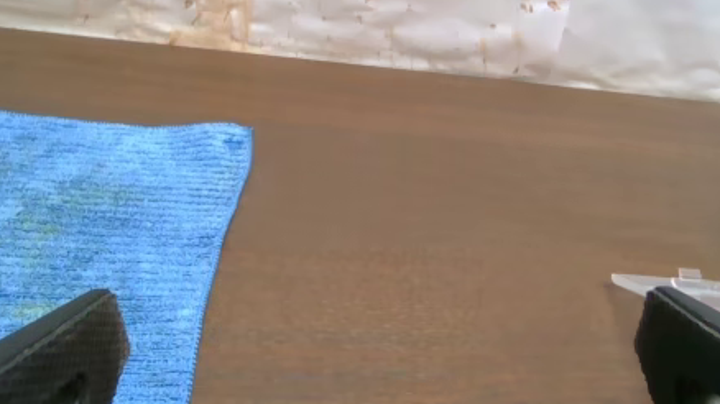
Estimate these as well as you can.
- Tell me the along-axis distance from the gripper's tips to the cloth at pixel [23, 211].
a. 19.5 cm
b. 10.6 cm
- a
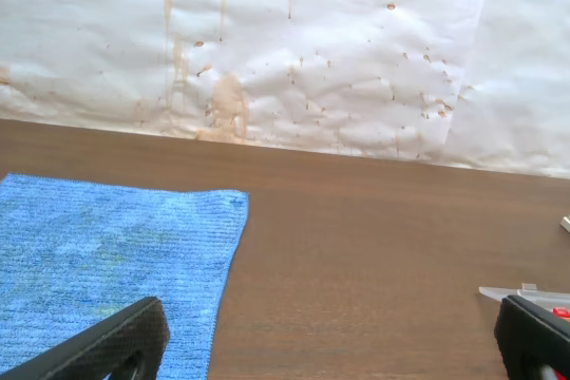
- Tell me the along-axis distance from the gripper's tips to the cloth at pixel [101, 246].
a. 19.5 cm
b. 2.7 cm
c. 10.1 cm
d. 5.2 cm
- a
